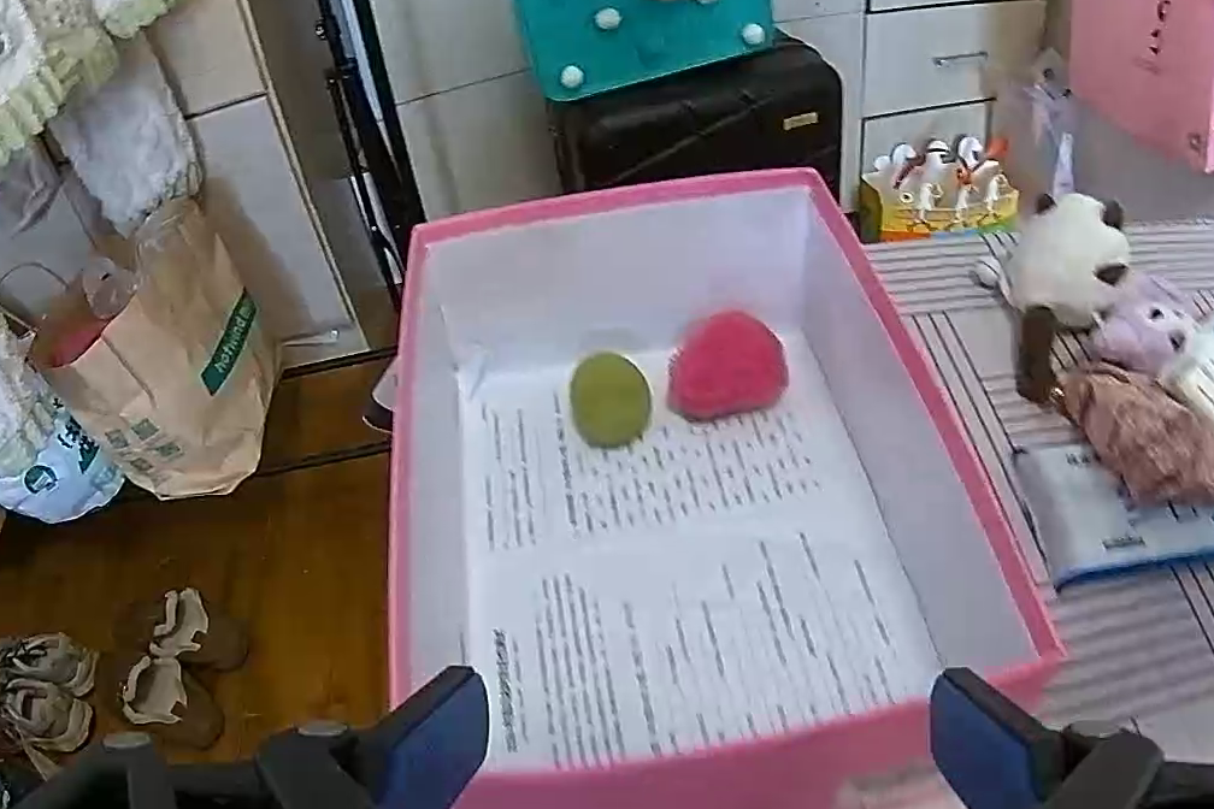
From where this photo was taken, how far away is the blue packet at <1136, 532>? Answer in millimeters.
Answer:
roughly 396 mm
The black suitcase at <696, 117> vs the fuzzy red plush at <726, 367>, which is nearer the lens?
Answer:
the fuzzy red plush
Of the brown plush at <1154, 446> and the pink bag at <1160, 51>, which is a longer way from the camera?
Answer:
the pink bag
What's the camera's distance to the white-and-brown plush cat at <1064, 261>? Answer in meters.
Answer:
roughly 0.474 m
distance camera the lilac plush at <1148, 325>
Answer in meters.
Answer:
roughly 0.454 m
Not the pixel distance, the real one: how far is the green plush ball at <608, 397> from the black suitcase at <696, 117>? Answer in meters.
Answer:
roughly 0.675 m
